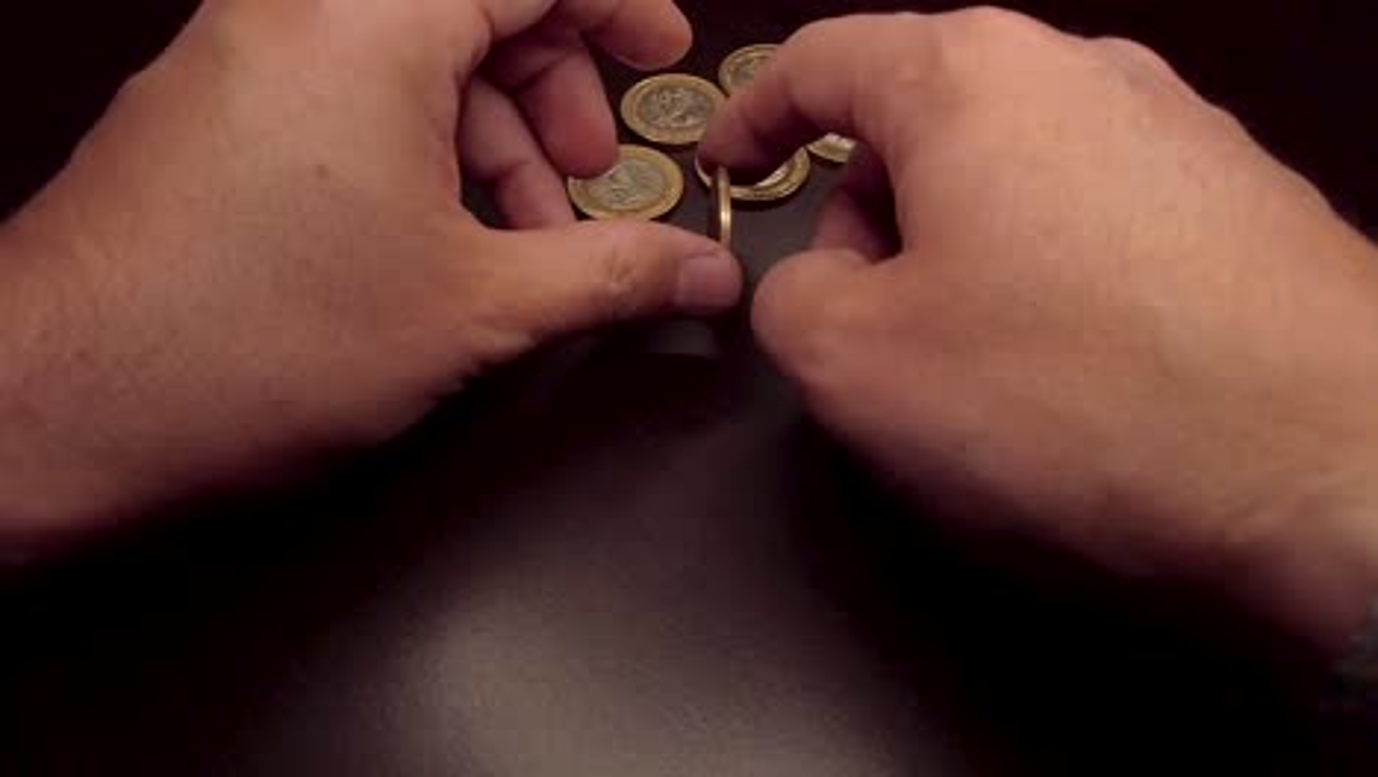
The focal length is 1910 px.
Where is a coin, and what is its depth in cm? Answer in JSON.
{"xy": [631, 186], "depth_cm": 46.8}
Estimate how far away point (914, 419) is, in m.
0.361
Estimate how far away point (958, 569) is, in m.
0.402
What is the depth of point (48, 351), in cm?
37.0
